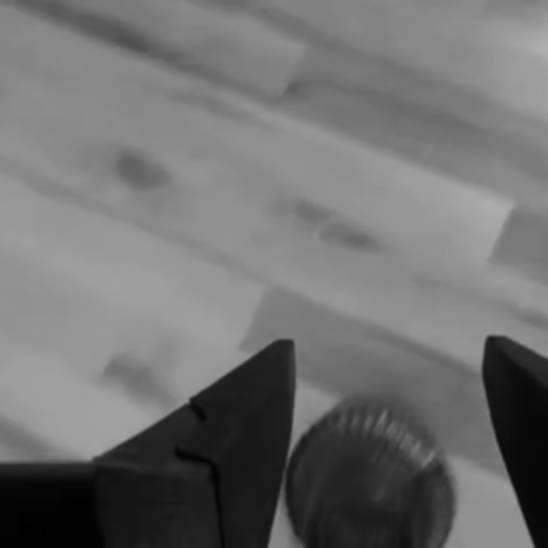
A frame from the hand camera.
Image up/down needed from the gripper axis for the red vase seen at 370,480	Down.
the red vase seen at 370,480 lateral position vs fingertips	Left by 0.2 centimetres.
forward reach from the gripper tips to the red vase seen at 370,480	3.1 centimetres.
